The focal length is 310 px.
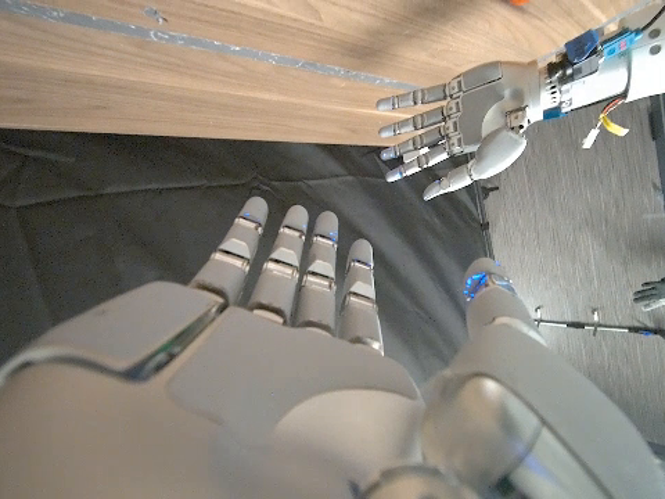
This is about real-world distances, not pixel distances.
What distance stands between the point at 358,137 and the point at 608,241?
1.68 meters

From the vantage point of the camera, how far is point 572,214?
5.688 ft

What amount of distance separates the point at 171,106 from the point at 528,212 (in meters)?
2.08

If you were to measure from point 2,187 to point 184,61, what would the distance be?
0.34 m

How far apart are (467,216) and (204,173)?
0.93m

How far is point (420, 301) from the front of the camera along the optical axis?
3.099ft

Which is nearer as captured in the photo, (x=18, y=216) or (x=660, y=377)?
(x=18, y=216)

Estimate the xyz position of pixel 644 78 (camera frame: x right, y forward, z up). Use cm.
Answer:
(29.4, 28.1, 14.8)

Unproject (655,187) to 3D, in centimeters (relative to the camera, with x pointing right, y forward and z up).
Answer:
(159.2, 144.9, 27.8)

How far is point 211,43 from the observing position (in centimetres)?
38.5

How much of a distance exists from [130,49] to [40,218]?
1.008 ft

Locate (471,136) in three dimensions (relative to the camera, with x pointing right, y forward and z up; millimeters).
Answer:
(177, 386, 131)

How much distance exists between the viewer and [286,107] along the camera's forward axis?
573 millimetres

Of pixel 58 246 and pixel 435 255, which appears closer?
pixel 58 246

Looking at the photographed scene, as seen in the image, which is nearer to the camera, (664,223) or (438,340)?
(438,340)

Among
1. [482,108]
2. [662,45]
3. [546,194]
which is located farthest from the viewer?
[546,194]

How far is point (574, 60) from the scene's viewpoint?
28.7cm

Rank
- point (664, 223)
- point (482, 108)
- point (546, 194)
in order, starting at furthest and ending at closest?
1. point (546, 194)
2. point (664, 223)
3. point (482, 108)

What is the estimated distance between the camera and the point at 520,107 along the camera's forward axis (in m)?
0.35

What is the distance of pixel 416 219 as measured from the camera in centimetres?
99.5

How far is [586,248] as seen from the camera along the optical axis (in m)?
1.70

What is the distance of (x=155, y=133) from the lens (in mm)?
572

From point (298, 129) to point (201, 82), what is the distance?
9.78 inches
